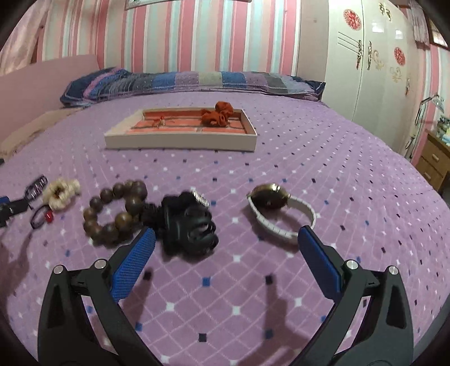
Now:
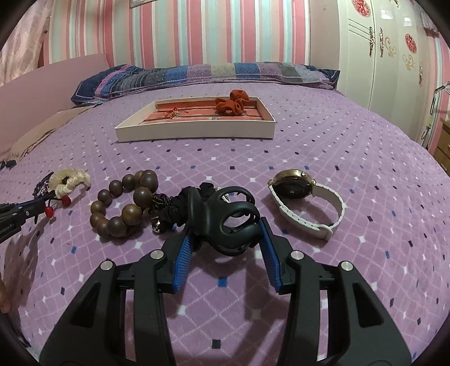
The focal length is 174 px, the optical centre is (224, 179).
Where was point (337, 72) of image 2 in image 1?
[323, 84]
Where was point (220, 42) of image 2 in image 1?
[209, 50]
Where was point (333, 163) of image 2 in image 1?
[310, 175]
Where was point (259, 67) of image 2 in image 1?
[245, 78]
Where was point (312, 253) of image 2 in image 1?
[285, 258]
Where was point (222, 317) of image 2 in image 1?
[207, 313]
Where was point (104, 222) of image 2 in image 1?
[98, 228]
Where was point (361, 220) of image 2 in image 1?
[333, 228]
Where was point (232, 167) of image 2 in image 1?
[214, 179]
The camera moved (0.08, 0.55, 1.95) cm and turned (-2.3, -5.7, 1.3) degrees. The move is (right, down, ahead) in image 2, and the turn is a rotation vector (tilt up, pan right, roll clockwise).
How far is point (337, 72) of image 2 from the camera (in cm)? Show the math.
Match in image 1: (323, 84)
Lens distortion: too large to triangulate
Depth: about 93.6 cm
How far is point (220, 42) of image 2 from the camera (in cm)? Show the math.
Match in image 1: (209, 50)
Lens distortion: too large to triangulate
Depth: about 134.7 cm
